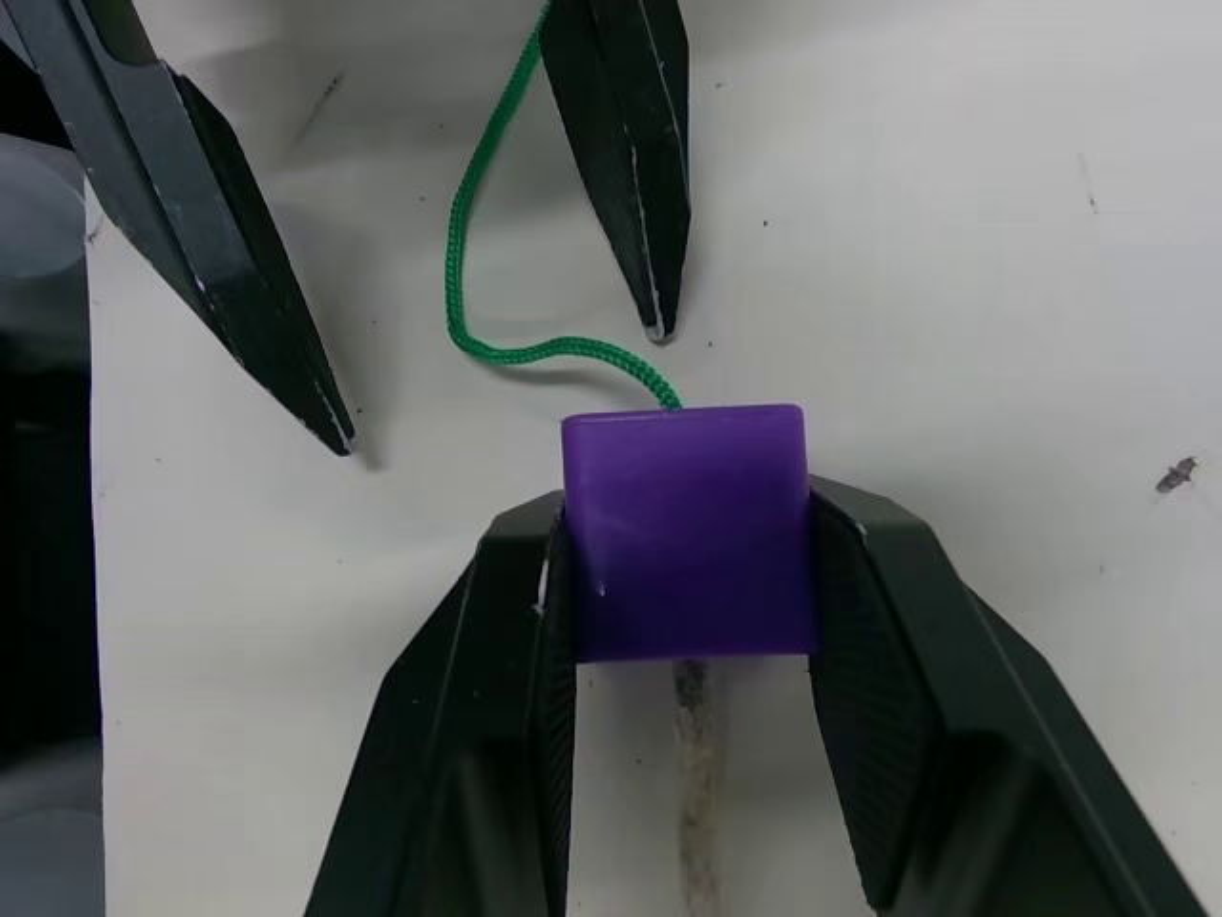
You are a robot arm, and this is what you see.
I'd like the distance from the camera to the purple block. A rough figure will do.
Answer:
8 cm.
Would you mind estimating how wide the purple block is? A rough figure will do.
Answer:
3 cm.
